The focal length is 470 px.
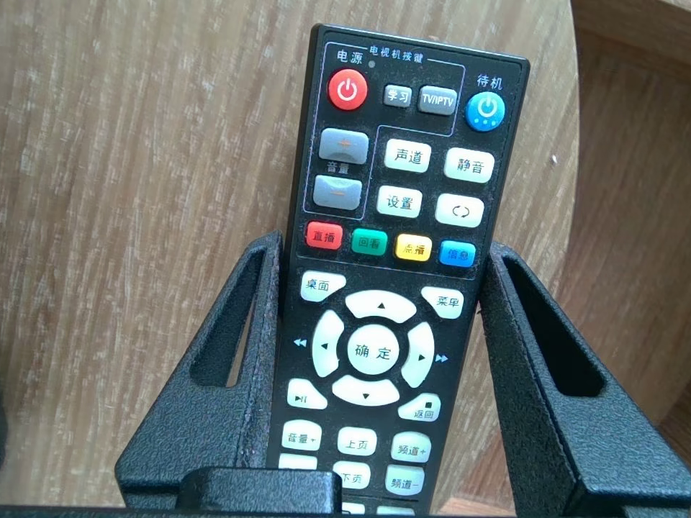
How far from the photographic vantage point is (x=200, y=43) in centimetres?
12.8

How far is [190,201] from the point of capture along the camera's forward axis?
0.14 m

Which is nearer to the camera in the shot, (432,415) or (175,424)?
(175,424)

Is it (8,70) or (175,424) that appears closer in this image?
(175,424)

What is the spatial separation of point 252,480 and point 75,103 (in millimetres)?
117

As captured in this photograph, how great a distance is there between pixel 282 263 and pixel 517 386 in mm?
62

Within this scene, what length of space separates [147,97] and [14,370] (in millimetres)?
95

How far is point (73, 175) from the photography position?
133mm

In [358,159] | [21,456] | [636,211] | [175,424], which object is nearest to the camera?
[175,424]

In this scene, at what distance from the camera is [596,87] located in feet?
0.76

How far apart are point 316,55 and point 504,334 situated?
0.07 meters

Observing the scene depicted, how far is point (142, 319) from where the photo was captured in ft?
0.47

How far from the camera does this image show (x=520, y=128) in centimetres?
13.7

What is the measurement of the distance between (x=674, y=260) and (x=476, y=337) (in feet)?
0.59

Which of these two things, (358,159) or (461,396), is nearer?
(358,159)

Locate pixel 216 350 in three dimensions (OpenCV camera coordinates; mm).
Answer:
(-26, 18, 92)

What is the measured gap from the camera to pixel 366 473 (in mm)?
126

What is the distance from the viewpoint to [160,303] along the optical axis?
0.14 metres

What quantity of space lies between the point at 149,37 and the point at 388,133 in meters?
0.07

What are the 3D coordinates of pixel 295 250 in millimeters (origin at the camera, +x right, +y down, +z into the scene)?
(-12, -2, 115)

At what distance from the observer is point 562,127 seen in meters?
0.14

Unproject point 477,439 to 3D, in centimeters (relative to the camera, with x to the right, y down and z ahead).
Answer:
(4.4, 6.0, 15.5)

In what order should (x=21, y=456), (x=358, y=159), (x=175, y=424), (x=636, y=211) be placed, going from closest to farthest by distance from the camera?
(x=175, y=424) < (x=358, y=159) < (x=21, y=456) < (x=636, y=211)
